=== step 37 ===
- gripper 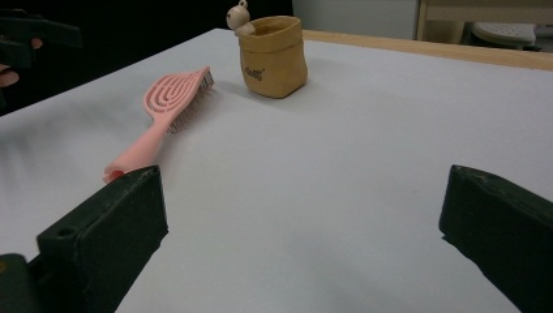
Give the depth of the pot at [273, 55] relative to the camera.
311 millimetres

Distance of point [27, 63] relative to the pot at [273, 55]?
248 millimetres

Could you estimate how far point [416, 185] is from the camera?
205 millimetres

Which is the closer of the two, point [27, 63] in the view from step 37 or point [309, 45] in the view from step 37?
point [27, 63] in the view from step 37

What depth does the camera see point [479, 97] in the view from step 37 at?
274 millimetres

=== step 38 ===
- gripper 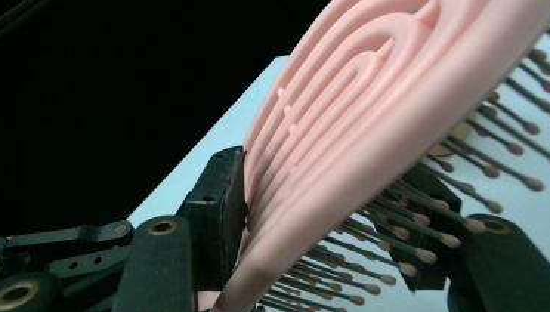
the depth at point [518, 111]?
235 millimetres

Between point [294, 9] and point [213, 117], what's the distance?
623 millimetres

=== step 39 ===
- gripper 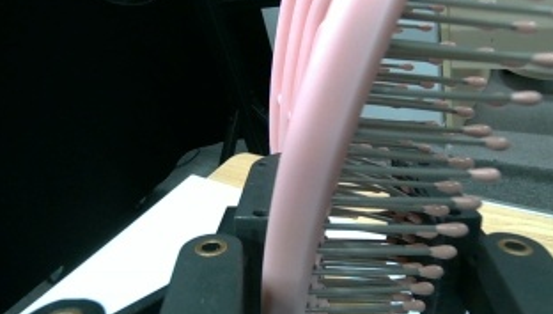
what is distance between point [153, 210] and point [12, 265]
871 millimetres

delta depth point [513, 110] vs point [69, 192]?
292 millimetres

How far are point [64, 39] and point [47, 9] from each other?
88 millimetres

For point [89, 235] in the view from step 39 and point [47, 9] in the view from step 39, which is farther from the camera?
point [89, 235] in the view from step 39

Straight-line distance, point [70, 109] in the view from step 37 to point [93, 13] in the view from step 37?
867 millimetres

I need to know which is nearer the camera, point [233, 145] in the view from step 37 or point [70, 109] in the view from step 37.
point [233, 145] in the view from step 37

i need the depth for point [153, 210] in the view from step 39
562 millimetres

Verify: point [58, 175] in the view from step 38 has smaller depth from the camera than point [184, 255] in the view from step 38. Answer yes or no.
no

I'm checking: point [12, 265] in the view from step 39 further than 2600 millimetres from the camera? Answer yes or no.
no

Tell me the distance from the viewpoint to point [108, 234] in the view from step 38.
153 millimetres

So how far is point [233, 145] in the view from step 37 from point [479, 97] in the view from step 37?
247 millimetres

